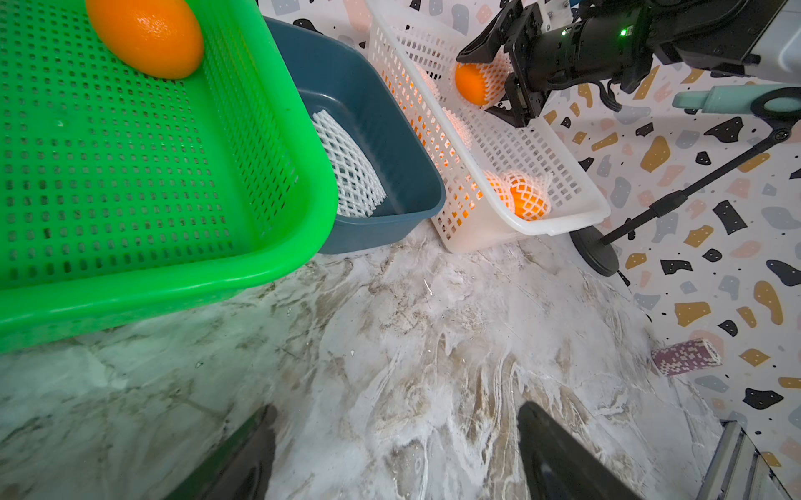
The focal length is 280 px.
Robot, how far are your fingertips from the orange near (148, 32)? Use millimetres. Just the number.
321

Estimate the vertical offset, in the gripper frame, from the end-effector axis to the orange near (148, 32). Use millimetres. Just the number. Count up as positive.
139

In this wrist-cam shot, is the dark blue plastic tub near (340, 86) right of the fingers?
no

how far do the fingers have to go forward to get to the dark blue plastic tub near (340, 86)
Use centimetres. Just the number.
34.3

